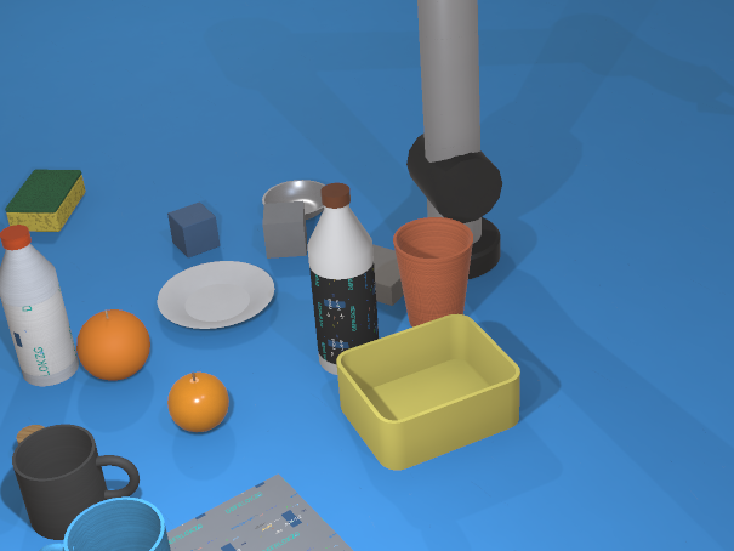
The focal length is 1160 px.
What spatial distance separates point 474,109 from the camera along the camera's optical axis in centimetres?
132.4

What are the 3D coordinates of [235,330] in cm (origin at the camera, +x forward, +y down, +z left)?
(135.9, 6.5, 15.4)

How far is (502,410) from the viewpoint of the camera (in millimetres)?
1173

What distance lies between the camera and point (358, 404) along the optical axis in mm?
1169

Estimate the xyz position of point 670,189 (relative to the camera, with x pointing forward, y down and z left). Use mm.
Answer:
(1566, -116, -410)

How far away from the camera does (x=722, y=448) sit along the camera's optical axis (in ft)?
3.77

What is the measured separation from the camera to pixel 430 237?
1.34 metres

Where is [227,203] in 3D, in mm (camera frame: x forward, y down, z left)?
(1607, -100, 194)

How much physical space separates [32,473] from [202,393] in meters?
0.18

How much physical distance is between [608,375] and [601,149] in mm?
514

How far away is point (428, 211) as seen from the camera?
1.41m

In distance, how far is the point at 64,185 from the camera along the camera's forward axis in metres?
1.60

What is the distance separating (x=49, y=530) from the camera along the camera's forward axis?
109.4 cm

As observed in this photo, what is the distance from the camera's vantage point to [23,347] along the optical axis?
4.155 feet

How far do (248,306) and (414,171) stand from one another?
0.26 metres
